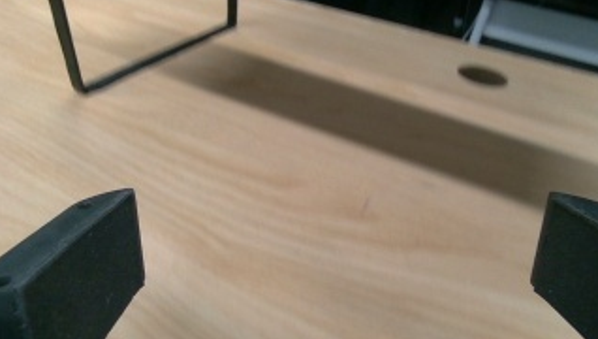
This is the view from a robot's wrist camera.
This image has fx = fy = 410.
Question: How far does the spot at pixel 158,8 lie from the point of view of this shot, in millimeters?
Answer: 353 millimetres

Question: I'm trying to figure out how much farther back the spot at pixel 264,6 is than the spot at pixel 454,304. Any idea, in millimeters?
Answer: 242 millimetres

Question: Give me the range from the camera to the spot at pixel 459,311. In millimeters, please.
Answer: 133 millimetres

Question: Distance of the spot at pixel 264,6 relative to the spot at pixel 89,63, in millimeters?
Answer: 177 millimetres

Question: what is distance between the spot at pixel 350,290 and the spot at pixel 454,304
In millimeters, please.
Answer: 35 millimetres

